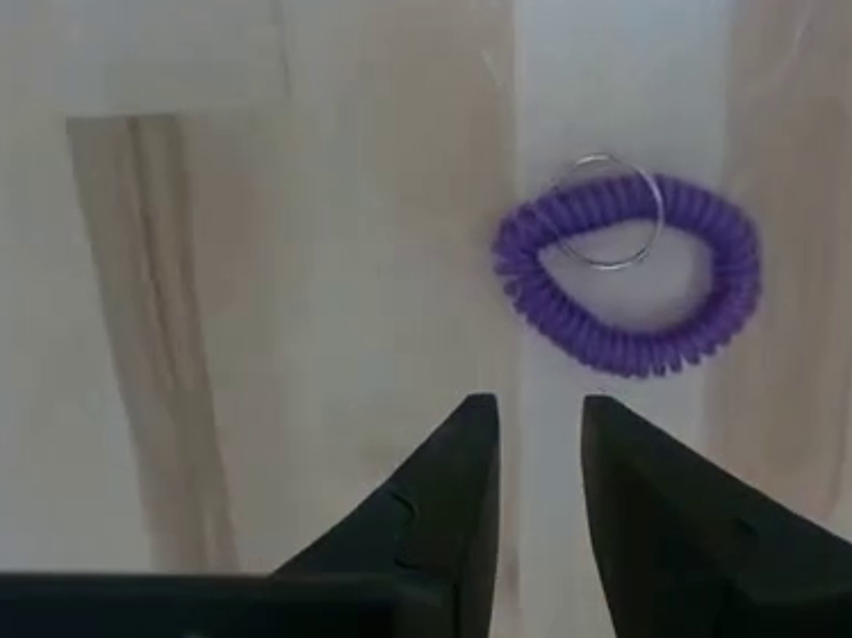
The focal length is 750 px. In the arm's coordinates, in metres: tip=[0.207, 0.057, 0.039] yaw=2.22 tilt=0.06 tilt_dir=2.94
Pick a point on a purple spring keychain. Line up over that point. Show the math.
Purple spring keychain: pixel (582, 208)
Spot straight below the gripper: (513, 307)
Error right in the image ≈ 0.014 m
Error up in the image ≈ 0.021 m
Image right, in the arm's axes = (cos(yaw), sin(yaw)) = (cos(2.22), sin(2.22)) = (-0.605, 0.797)
Image up, in the arm's axes = (-sin(yaw), cos(yaw)) = (-0.797, -0.605)
Move = error right · image right + error up · image up = 0.014 · (-0.605, 0.797) + 0.021 · (-0.797, -0.605) = (-0.025, -0.002) m
Target = tip + move = (0.207, 0.057) + (-0.025, -0.002) = (0.182, 0.055) m
Distance to move = √((-0.025)² + (-0.002)²) = 0.025 m
Already lined up (within 0.02 m)? 0.025 ≥ 0.02, so no
